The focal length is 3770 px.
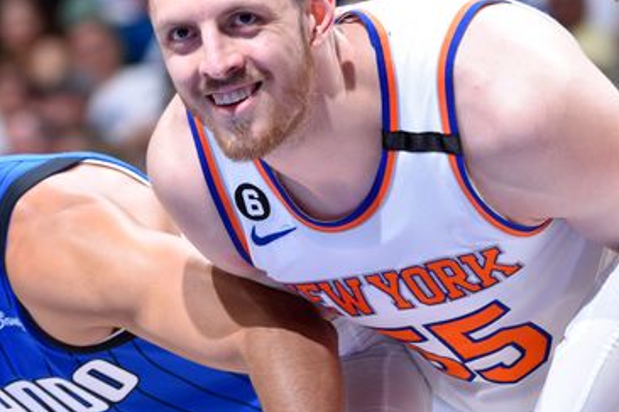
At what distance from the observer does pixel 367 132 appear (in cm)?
712

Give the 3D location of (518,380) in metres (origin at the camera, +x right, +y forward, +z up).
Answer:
(0.44, 7.91, -0.37)

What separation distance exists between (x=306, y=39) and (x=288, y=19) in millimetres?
81

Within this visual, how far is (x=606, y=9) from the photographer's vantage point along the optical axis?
1972 cm

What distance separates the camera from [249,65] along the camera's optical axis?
22.5ft

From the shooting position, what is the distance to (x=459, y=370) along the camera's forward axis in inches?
312

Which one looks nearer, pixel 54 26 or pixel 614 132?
pixel 614 132

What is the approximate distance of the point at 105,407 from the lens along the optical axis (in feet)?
26.6

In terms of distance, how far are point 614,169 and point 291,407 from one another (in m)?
0.77

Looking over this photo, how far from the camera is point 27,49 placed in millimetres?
24046

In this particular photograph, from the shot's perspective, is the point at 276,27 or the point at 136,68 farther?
the point at 136,68

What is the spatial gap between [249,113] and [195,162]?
498 millimetres

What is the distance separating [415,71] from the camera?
23.2 feet

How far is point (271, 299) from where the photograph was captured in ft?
24.6

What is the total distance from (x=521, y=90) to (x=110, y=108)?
15.2 meters

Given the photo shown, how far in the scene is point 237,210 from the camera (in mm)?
7310

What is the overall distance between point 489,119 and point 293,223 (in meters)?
0.51

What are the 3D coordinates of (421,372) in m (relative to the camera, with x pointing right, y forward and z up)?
(0.24, 8.14, -0.36)

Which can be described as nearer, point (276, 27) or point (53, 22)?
point (276, 27)

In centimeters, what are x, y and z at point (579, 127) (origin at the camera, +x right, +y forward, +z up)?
(50, 701, 15)

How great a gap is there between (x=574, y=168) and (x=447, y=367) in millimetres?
1009
